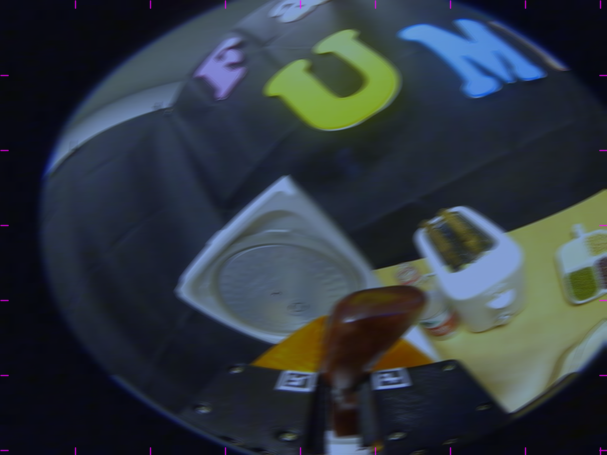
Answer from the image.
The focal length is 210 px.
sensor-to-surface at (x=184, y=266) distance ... 955 millimeters
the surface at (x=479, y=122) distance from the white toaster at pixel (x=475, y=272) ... 402 millimeters
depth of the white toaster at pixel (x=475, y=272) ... 185 millimeters
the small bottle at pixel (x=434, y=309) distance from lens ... 228 millimeters
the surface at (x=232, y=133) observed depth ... 666 millimeters
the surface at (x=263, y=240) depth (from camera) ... 214 millimeters
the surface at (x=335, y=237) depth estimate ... 203 millimeters
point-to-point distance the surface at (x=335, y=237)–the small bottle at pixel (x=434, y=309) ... 197 millimeters
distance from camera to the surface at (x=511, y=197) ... 315 millimeters
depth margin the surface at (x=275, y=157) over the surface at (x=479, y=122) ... 344 millimeters
